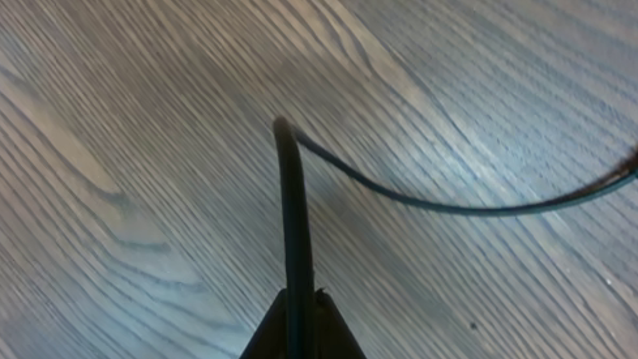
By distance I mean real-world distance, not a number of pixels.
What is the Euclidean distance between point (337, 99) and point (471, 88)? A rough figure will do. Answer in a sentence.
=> A string stretched from point (337, 99) to point (471, 88) would measure 7 cm.
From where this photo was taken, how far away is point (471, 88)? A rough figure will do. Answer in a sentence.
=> The depth of point (471, 88) is 22 cm.
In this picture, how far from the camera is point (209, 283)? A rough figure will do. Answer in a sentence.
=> The z-distance from the camera to point (209, 283) is 24 cm.
